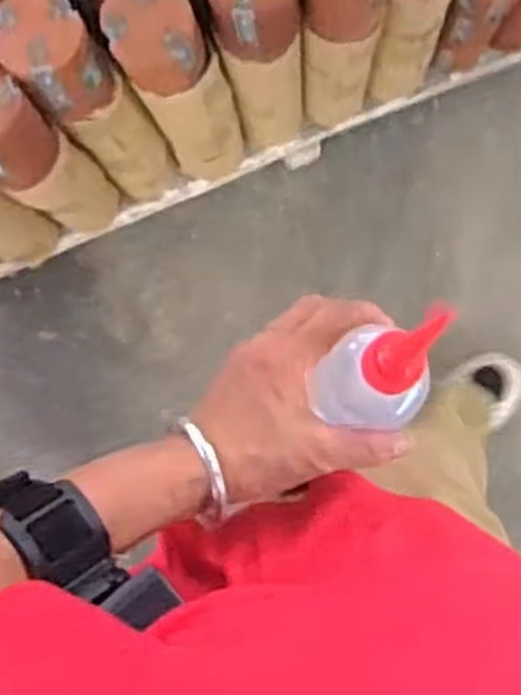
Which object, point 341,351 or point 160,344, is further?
point 160,344

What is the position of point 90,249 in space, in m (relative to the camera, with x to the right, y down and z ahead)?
(-0.237, -0.136, 1.375)

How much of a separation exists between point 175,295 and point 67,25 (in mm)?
569

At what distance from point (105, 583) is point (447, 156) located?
108.0 centimetres

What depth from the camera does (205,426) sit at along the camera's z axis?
17.81 inches

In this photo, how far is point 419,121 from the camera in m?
1.381

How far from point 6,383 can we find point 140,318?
0.699ft

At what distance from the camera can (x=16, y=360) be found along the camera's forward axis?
1.380 m

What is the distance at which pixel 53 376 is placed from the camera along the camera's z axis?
4.466 feet

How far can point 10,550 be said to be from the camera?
393 mm

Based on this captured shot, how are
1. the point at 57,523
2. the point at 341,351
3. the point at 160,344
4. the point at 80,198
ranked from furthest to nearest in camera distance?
the point at 160,344 > the point at 80,198 > the point at 341,351 > the point at 57,523

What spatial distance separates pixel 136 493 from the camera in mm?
427

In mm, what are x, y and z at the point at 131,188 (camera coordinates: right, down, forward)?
(-159, -196, 1216)

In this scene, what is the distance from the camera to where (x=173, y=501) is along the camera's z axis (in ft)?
1.428

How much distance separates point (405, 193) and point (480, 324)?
22.0 centimetres

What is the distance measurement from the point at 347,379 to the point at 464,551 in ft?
0.357

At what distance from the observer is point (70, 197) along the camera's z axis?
1177 millimetres

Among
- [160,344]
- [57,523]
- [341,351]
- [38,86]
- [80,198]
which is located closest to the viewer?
[57,523]

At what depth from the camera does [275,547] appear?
1.525 feet

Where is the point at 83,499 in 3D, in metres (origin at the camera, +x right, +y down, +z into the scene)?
(-0.075, 0.065, 0.407)

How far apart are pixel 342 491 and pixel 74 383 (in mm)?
894

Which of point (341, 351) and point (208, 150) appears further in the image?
point (208, 150)

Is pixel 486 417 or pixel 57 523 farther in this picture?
pixel 486 417
